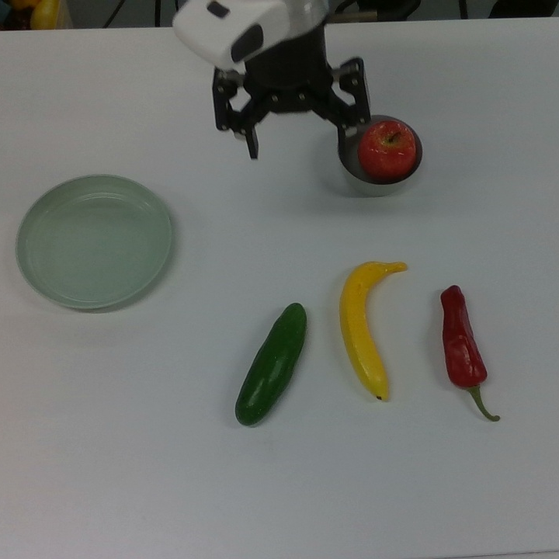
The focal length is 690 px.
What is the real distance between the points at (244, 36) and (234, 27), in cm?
1.1
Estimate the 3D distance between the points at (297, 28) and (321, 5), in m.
0.027
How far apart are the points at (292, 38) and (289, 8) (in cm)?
4.0
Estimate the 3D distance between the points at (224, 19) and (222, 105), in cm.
13.5
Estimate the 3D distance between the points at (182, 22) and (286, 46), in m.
0.087
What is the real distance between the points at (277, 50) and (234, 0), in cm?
5.9
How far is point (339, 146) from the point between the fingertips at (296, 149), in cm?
4.8
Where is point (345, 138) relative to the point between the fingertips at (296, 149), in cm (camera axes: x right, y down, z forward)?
4.9, -0.6, -2.4
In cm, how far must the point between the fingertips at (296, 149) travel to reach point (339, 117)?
7.2
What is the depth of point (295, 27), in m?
0.548
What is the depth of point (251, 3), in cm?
52.3
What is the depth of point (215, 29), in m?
0.525
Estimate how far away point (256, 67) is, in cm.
59.5
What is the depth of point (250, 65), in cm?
60.0
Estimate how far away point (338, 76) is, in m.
0.633
